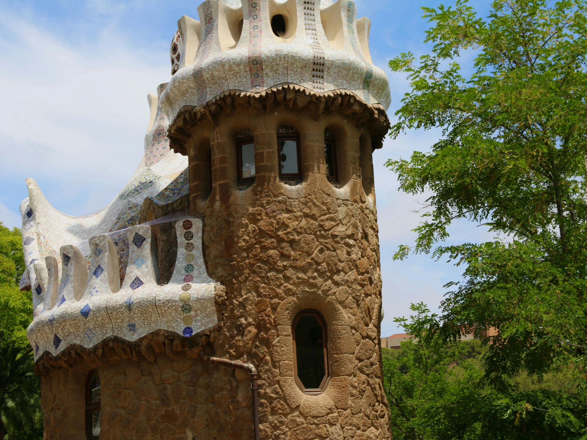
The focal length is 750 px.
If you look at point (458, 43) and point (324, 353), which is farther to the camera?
point (458, 43)

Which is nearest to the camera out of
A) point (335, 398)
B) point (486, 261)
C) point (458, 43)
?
point (335, 398)

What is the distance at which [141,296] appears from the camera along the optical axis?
9.26m

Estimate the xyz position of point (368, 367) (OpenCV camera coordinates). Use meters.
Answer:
(0.92, 1.81, 9.17)

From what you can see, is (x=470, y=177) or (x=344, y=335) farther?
(x=470, y=177)

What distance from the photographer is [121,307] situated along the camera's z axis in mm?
9368

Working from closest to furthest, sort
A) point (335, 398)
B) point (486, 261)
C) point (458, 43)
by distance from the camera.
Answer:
point (335, 398) < point (486, 261) < point (458, 43)

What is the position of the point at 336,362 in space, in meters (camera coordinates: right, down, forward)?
(0.52, 1.70, 8.90)

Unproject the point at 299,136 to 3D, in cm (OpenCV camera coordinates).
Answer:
(8, -108, 960)

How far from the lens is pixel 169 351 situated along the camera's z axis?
9003mm

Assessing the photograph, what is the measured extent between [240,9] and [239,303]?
4.10 metres

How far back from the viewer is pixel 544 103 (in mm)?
11316

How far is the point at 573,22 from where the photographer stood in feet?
40.5

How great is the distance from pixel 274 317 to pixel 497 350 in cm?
509

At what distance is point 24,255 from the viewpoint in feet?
40.9

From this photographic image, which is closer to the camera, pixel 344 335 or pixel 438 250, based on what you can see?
pixel 344 335

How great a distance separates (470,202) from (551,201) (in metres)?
1.29

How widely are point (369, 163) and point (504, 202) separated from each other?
3072 millimetres

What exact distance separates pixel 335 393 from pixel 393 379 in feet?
25.4

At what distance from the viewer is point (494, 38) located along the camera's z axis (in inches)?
491

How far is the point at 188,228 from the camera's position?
31.1 ft

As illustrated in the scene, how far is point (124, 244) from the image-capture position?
10.2 metres

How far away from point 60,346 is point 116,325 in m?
1.20
